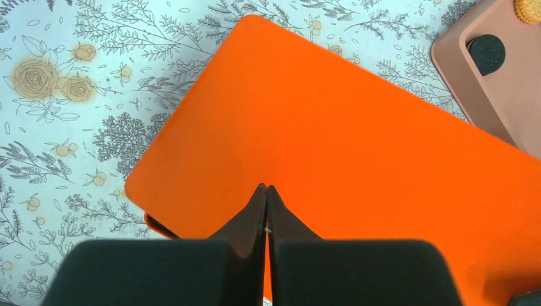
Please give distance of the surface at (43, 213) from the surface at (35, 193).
0.023 metres
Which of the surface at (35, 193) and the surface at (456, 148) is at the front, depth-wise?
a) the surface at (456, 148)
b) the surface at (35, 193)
a
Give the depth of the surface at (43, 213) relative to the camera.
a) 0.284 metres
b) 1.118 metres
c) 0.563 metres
a
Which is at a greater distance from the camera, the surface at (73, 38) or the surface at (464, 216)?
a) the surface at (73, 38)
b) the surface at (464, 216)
a
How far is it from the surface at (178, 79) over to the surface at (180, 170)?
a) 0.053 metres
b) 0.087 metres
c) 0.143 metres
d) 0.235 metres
c
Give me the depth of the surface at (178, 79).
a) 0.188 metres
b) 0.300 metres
b
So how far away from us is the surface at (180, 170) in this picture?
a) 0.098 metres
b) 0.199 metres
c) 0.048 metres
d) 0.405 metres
b
